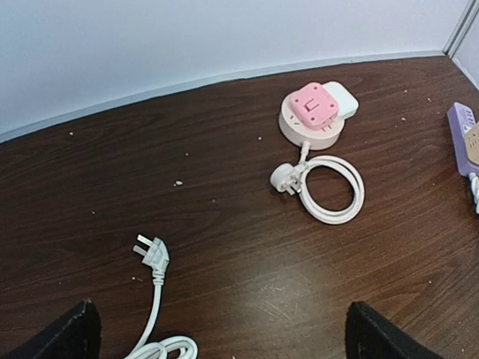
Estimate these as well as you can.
Sweeping your gaze from the left side of the picture, which of the round pink socket near (x=296, y=131) or the bare plug near (x=153, y=255) would you notice later?
=> the round pink socket
Would it be wrong to deny that the bare plug near (x=153, y=255) is to the left of the round pink socket near (x=296, y=131), from the camera's perspective?
=> yes
Ranking the objects by how close they appear to the image's bottom edge, closest first, does the pink plug near (x=314, y=104) rank above the bare plug near (x=153, y=255)?
=> no
If this picture were projected onto a translucent screen, which side would the pink plug near (x=314, y=104) be on for someone watching from behind it: right or left?
=> left
